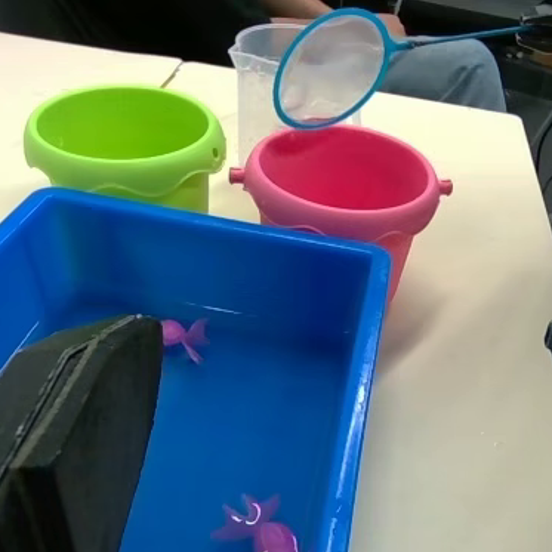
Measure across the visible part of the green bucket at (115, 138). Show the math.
Physical span ≈ 12.0 cm
Edge pixels: (28, 122), (224, 158)
Span in the image = √((224 - 28)² + (158 - 122)²) = 199 px
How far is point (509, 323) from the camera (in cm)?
41.8
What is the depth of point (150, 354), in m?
0.092
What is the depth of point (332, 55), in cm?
36.6
